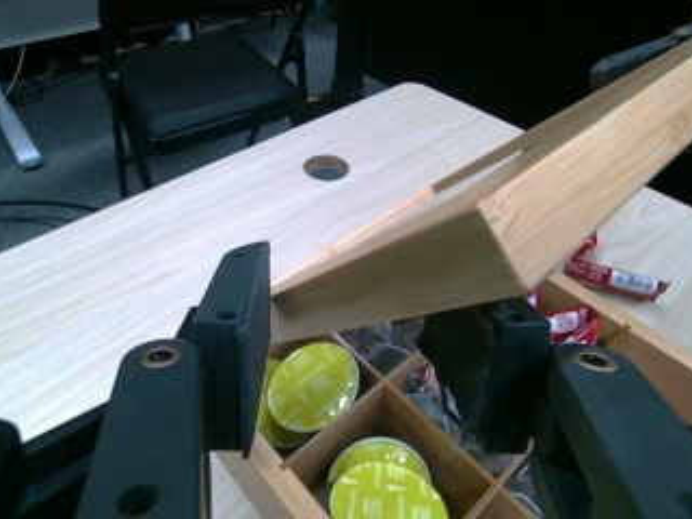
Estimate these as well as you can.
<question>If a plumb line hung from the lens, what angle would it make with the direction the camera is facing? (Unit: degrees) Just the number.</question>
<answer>45</answer>
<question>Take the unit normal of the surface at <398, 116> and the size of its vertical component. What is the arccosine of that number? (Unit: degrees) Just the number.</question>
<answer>0</answer>
